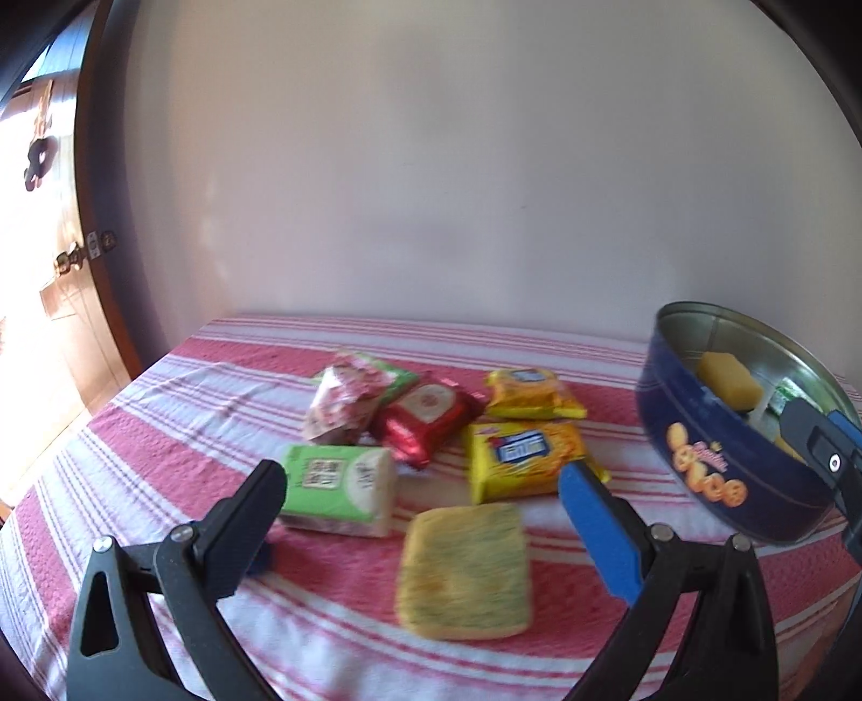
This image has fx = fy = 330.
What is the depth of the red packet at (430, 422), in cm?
21.7
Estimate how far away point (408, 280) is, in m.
0.382
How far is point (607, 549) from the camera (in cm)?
7.0
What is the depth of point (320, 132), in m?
0.305
